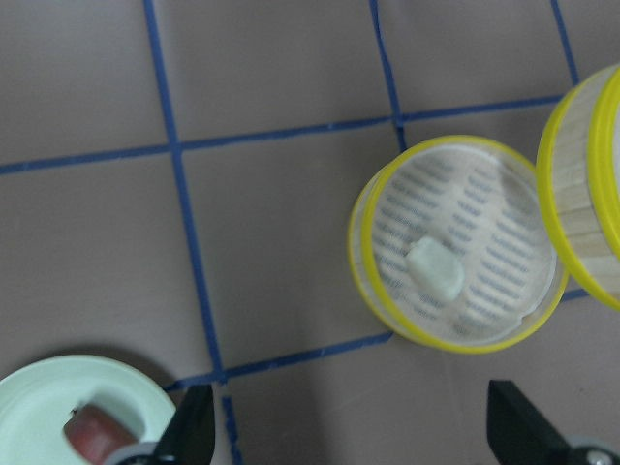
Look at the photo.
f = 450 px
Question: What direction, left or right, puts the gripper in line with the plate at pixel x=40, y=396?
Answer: Left, that's it.

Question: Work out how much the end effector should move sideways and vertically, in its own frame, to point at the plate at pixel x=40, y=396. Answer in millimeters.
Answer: Shift 268mm to the left and 122mm down.

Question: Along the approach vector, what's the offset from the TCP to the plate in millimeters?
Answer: I'd say 242mm.

